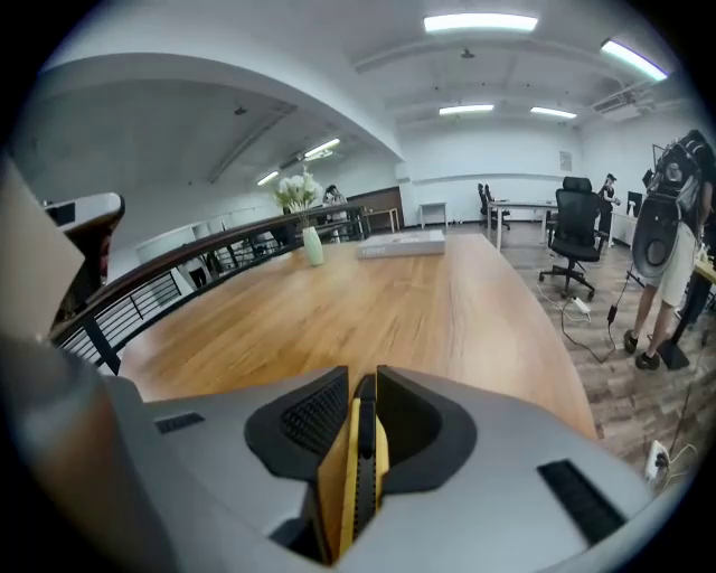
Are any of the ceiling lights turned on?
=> Yes, several are lit.
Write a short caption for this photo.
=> Gripper above a wooden table in an office
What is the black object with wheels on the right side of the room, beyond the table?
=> It is a black office chair.
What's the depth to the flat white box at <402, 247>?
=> 1.6 ft.
